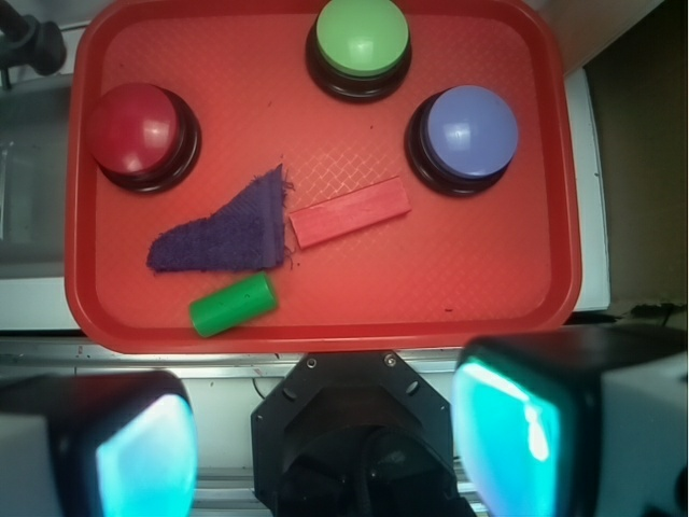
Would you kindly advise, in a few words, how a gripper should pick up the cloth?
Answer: Pinch a raised fold gently
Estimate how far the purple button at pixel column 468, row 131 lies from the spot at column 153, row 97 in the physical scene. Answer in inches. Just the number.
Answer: 9.2
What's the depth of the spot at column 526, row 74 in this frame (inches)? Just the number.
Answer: 11.8
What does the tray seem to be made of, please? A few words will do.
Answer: Hard, textured plastic
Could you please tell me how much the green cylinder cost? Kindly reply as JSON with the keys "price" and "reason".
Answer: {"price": null, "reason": "The price can't be told from a photo."}
